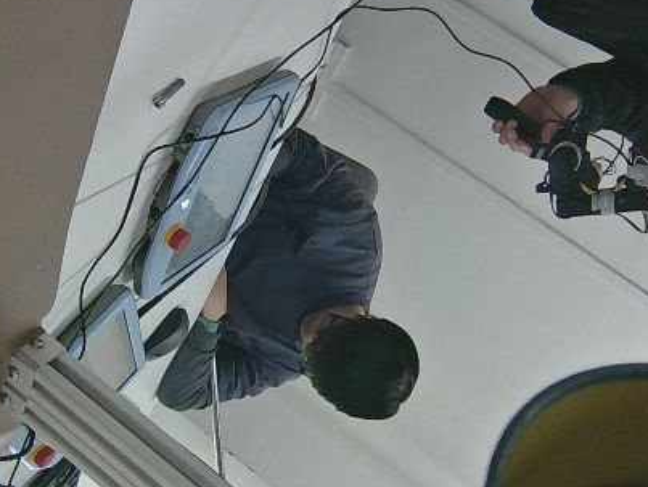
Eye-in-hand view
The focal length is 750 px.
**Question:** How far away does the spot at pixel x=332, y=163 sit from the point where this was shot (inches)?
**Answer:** 61.5 in

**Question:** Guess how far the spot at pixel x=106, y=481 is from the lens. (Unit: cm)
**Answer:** 51.3 cm

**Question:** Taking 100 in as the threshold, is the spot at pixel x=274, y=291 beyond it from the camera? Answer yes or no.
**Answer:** no

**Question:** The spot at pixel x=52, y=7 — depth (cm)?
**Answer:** 33.0 cm

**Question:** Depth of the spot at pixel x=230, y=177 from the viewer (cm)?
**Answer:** 95.6 cm

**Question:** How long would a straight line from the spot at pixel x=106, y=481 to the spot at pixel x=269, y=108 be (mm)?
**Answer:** 535 mm

